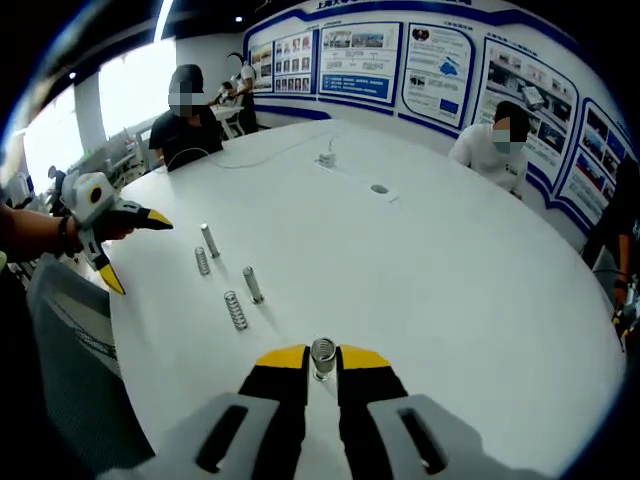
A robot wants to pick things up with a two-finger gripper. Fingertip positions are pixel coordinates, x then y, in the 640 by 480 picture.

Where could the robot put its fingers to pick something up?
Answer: [[240, 291], [266, 282]]

